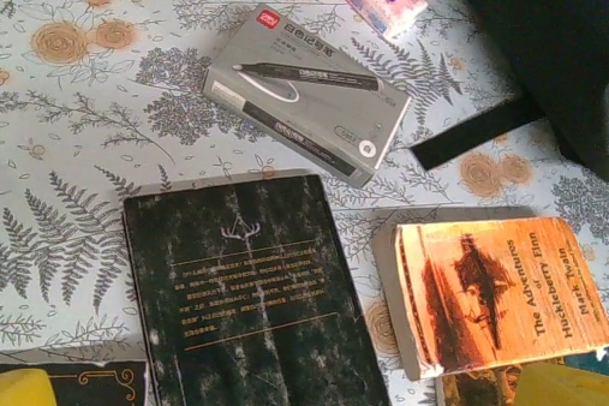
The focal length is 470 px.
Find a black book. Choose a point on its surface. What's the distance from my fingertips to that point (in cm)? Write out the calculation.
Where the fingertips would meet: pixel (285, 388), depth ≈ 9.4 cm
Black book: pixel (270, 393), depth ≈ 28.8 cm
Forward = object depth − fingertip depth = 28.8 − 9.4 = 19.4 cm
Right of the fingertips ≈ -0.5 cm
Down from the fingertips ≈ 7.4 cm
Total distance = √(forward² + right² + down²) = √(19.4² + (-0.5)² + 7.4²) = 20.8 cm
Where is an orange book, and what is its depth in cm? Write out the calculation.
Pixel: (487, 293)
Edges: (482, 221), (505, 364)
Span in the image = √((505 − 482)² + (364 − 221)²) = 145 px
True span ≈ 10.6 cm
Distance = focal length × true span / span in the image = 470 × 10.6 / 145 = 34.4 cm
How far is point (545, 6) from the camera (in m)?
0.43
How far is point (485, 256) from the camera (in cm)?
35.1
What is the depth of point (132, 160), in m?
0.34
